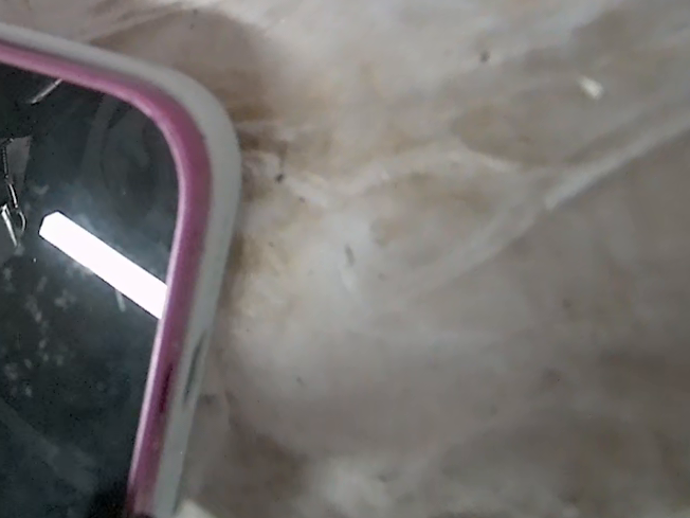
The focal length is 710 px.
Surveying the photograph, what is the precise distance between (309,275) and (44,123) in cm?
4.1

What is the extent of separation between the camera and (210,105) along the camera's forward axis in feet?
0.31

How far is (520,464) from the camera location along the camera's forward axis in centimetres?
10.2

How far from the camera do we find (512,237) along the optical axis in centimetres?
9.5

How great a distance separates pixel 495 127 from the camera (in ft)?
0.30

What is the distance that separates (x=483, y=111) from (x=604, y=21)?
1.5cm

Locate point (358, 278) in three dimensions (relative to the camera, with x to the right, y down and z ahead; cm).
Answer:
(0.1, 0.2, 9.9)

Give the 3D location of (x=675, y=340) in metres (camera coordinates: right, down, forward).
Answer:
(0.034, 0.007, 0.096)

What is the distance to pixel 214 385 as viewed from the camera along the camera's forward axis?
0.350ft

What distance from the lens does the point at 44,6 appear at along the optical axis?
96 millimetres

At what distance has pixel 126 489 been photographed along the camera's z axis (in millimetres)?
97

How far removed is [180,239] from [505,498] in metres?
0.05

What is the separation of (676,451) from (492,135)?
0.124 feet

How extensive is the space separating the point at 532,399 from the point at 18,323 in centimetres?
6.6

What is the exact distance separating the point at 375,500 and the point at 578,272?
1.51 inches

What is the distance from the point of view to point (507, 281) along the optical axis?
3.81 inches

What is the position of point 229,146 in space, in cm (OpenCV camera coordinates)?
(-1.5, -1.4, 9.4)

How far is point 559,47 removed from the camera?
0.09m
